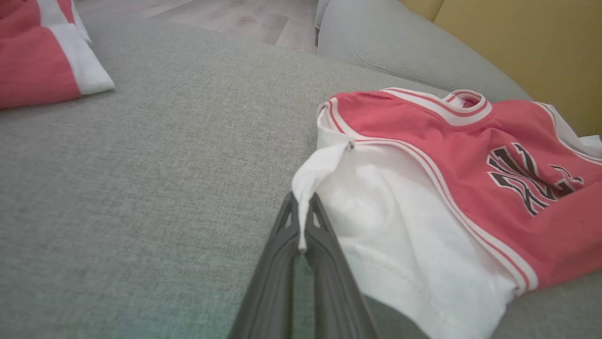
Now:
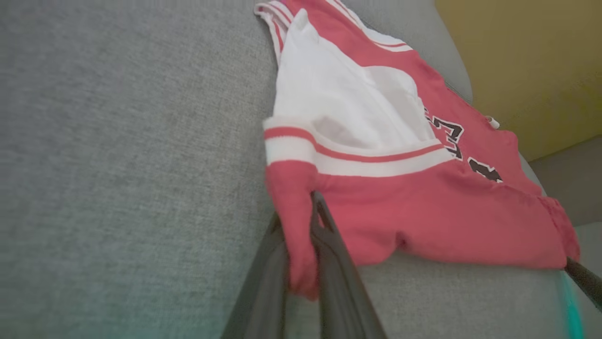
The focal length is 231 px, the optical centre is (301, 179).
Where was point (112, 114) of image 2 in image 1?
[280, 143]
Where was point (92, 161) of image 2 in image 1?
[277, 164]
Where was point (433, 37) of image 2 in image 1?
[481, 73]
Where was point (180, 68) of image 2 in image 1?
[306, 118]
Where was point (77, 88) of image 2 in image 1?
[261, 132]
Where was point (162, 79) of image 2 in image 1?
[298, 125]
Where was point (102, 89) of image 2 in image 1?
[272, 132]
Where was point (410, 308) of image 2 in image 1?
hidden
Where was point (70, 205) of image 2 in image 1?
[271, 183]
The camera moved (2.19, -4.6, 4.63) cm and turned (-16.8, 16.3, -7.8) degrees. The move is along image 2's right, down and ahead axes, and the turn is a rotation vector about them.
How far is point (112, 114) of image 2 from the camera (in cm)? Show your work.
Same point in image 1: (280, 143)
Lens distortion: too large to triangulate
Depth by eye ≈ 8.2 cm
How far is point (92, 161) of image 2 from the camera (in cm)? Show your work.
Same point in image 1: (277, 164)
Lens distortion: too large to triangulate
Depth by eye ≈ 7.4 cm
